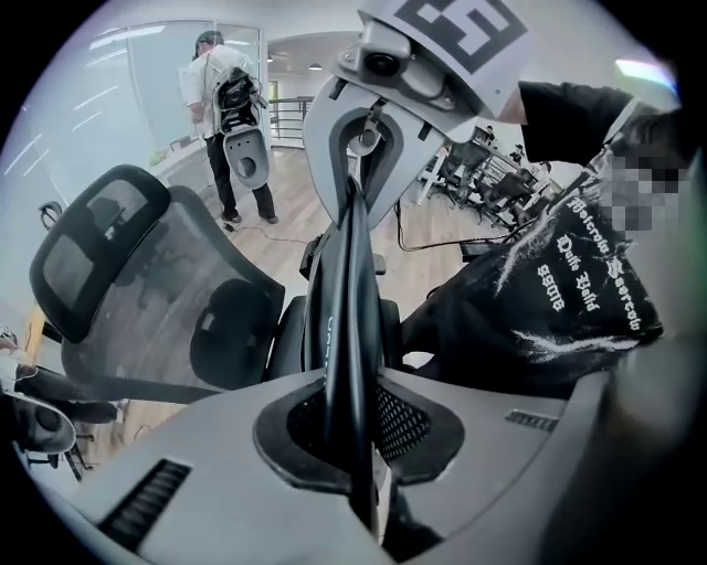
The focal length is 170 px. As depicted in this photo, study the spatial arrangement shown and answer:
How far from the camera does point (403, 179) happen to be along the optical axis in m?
0.113

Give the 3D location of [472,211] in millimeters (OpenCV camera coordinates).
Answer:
(1835, -1117, 2130)

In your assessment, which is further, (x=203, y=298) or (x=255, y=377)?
(x=255, y=377)

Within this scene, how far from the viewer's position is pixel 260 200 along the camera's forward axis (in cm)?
141.4

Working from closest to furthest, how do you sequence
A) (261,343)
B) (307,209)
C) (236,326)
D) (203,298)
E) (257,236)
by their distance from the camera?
(203,298), (236,326), (261,343), (257,236), (307,209)

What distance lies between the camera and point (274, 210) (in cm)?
155.0

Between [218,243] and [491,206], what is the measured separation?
2.637 meters

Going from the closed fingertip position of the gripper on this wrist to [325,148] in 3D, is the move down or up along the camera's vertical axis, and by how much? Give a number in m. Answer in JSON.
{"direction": "up", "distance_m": 0.149}

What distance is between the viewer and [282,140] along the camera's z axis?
279.4 cm

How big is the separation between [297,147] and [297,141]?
0.158 meters

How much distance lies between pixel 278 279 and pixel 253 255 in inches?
14.98

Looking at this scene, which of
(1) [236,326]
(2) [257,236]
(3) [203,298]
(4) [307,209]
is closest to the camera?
(3) [203,298]

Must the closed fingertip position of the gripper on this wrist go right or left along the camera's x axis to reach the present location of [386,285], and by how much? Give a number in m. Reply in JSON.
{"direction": "right", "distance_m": 0.257}

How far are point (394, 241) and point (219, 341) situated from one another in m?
1.552

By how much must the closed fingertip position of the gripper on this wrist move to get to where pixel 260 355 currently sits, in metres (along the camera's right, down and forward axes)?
(-0.325, 0.195, 0.390)

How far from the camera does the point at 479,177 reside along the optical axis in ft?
5.792

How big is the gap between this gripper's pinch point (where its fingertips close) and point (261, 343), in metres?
0.544

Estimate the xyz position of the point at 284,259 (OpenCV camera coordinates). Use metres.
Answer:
(-0.579, -0.200, 1.338)

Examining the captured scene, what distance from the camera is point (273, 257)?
4.393 ft

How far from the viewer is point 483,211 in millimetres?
2013

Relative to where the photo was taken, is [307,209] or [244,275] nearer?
[244,275]

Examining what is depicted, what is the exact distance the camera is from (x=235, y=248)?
46.8 centimetres

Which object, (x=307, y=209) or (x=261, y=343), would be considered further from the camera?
(x=307, y=209)

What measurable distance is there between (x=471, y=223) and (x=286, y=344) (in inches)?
100.35

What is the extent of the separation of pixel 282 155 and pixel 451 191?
3.055 m

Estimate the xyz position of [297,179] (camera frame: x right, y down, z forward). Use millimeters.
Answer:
(-788, -1488, 2081)

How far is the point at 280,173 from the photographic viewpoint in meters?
2.146
